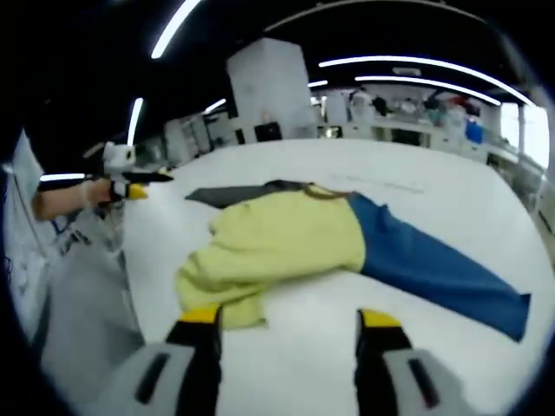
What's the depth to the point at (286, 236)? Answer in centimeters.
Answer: About 29.8 centimeters from the camera.
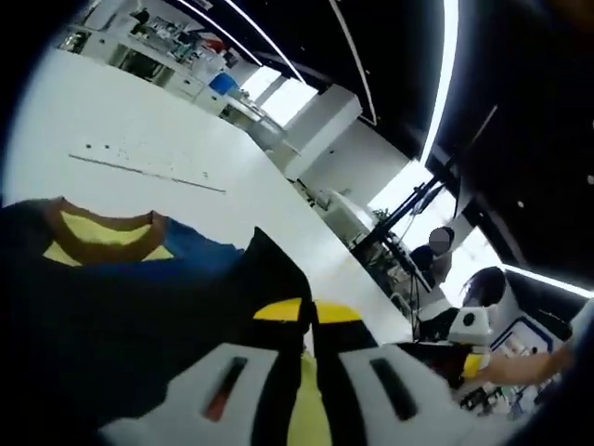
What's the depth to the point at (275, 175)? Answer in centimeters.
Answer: About 72.2 centimeters from the camera.
